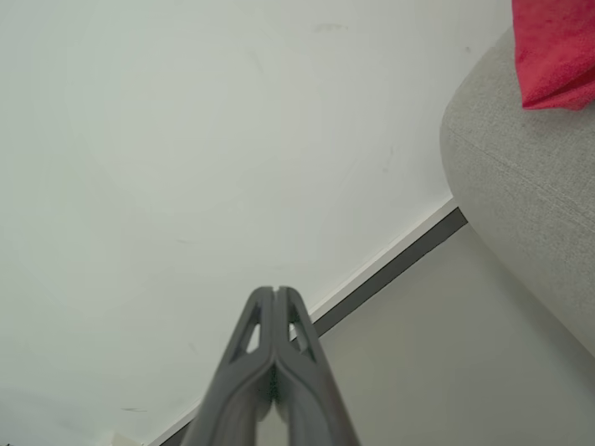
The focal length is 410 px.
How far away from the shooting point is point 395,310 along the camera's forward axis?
30.72 inches

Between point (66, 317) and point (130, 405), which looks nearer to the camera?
point (66, 317)

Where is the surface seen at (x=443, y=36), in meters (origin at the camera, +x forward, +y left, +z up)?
(0.643, -0.211, 0.271)

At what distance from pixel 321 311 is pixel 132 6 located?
609 mm

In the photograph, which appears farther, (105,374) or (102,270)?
(105,374)

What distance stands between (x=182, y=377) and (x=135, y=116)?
58.7cm

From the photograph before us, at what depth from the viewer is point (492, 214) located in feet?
1.204

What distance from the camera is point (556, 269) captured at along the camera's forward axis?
0.287 m

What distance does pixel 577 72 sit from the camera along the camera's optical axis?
0.251 m

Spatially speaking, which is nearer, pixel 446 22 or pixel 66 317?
pixel 446 22

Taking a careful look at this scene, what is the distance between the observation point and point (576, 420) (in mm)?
456

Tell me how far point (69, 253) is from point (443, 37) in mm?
723

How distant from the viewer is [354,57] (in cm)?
64.3

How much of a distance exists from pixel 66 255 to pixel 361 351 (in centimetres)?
58.6

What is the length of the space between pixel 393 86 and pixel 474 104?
29.0 cm

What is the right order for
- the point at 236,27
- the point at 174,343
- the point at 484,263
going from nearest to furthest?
the point at 236,27, the point at 484,263, the point at 174,343

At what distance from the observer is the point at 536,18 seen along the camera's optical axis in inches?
10.44

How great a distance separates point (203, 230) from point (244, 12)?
0.351m

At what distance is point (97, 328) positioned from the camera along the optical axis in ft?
2.701

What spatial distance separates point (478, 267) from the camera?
70.7cm

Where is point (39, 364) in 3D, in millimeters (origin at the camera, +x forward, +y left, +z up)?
(854, 577, -313)

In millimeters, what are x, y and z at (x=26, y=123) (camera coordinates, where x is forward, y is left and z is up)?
(634, 421, 155)

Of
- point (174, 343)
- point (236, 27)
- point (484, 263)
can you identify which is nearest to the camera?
point (236, 27)
